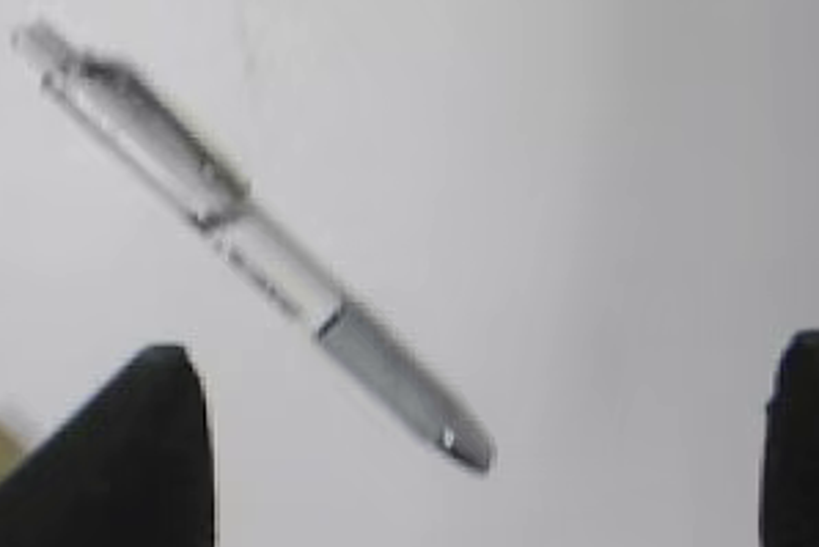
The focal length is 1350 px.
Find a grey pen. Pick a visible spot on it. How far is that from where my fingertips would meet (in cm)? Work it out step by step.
Where the fingertips would meet: pixel (498, 449), depth ≈ 12.1 cm
Grey pen: pixel (111, 100), depth ≈ 29.0 cm
Ahead = object depth - fingertip depth = 29.0 - 12.1 = 16.9 cm
Right of the fingertips ≈ -8.5 cm
Down from the fingertips ≈ -4.0 cm
Total distance = sqrt(ahead^2 + right^2 + down^2) = sqrt(16.9^2 + (-8.5)^2 + (-4.0)^2) = 19.3 cm
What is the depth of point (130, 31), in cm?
29.2
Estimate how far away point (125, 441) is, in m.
0.098
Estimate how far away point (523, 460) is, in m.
0.325
